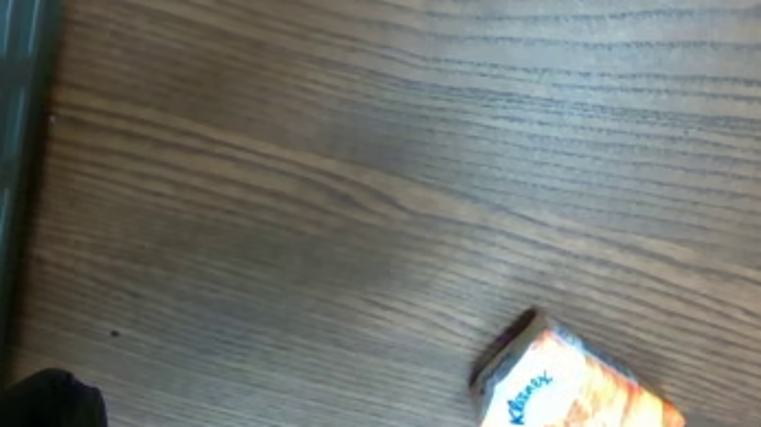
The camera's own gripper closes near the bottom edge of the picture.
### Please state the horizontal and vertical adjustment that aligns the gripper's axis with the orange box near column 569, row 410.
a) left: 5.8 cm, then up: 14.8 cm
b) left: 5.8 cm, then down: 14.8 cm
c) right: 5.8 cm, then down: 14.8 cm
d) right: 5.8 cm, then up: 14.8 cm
c) right: 5.8 cm, then down: 14.8 cm

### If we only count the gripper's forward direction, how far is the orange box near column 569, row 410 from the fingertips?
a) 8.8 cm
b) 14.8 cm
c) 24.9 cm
b) 14.8 cm

